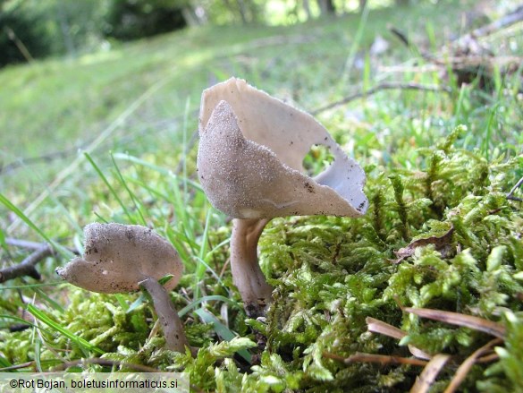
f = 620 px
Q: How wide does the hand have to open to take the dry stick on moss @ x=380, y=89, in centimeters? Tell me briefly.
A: That'd be about 0.4 centimetres.
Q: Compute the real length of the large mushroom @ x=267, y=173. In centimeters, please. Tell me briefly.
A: 7.1 centimetres.
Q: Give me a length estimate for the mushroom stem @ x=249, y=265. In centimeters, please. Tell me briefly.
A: 3.3 centimetres.
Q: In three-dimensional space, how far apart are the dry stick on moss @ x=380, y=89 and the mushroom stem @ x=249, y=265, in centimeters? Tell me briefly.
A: 19.2 centimetres
